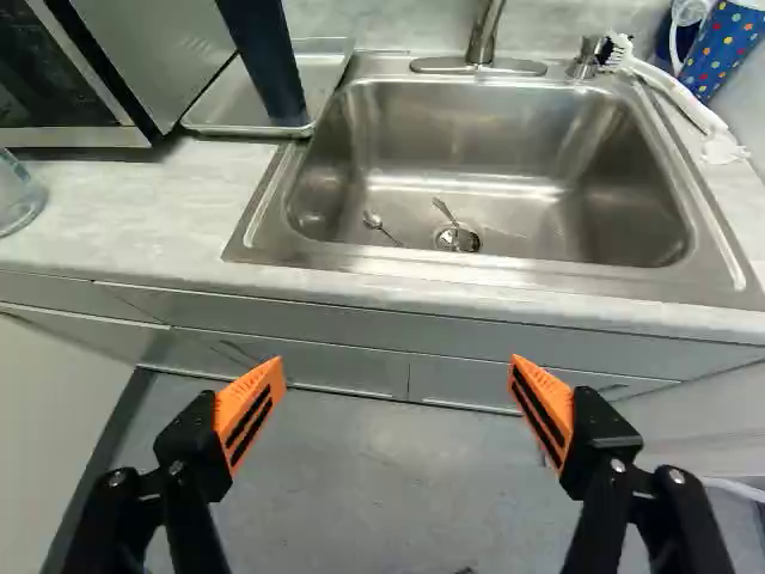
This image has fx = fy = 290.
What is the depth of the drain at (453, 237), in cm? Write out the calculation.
Physical size ≈ 9.6 cm
Edges: (435, 236), (479, 239)
Apparent size = √((479 − 435)² + (239 − 236)²) = 44 px
Distance from the camera = focal length × physical size ÷ apparent size = 290 × 9.6 ÷ 44 = 63.3 cm
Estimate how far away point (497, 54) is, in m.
0.58
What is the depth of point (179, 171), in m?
0.44
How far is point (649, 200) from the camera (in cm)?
42.8
